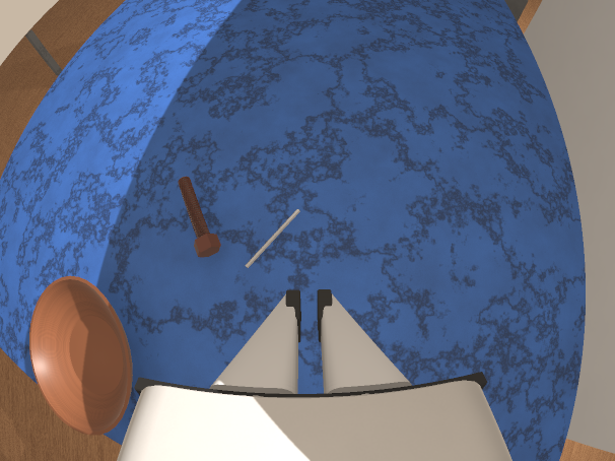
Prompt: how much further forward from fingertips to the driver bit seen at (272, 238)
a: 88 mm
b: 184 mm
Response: a

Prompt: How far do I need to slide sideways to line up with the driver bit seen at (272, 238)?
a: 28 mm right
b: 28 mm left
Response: b

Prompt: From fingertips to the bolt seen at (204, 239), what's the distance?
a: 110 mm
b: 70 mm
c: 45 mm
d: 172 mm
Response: a

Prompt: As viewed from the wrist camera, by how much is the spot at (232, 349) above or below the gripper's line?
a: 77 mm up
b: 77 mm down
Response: b

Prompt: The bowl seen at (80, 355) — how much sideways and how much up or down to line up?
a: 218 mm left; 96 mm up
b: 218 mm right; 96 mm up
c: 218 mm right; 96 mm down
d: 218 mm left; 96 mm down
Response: d

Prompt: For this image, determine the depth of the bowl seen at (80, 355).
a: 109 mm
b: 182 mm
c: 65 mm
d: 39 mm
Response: b

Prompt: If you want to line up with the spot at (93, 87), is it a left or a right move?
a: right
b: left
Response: b

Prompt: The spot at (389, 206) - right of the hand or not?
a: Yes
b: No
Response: a

